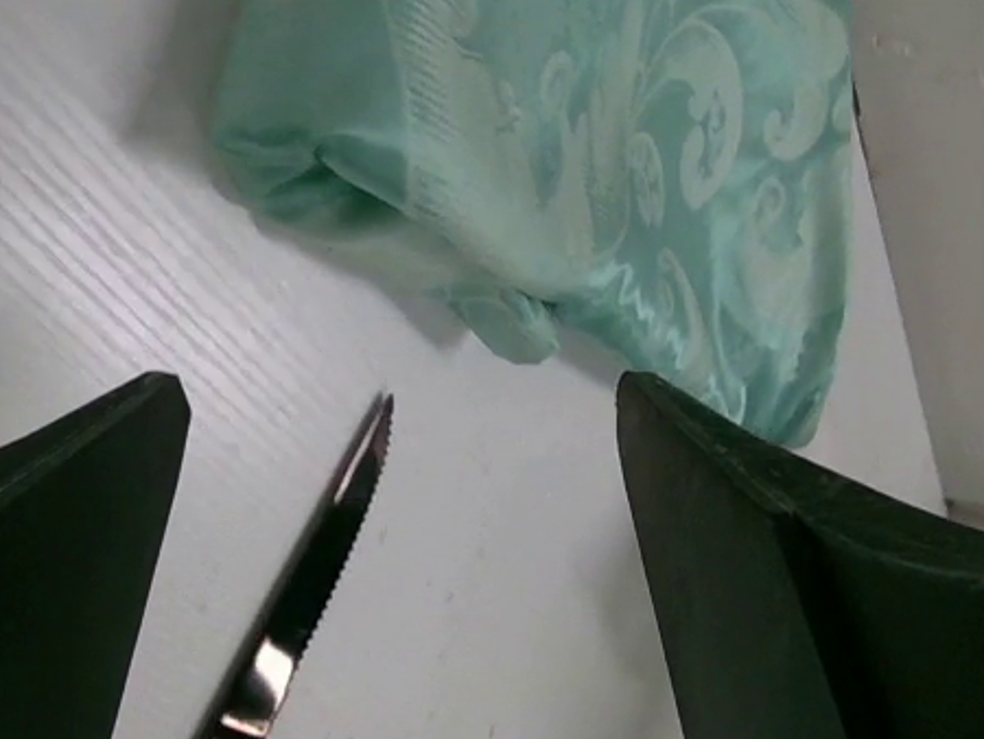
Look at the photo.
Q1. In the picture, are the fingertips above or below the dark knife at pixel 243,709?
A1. above

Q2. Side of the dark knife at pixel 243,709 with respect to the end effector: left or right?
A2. left

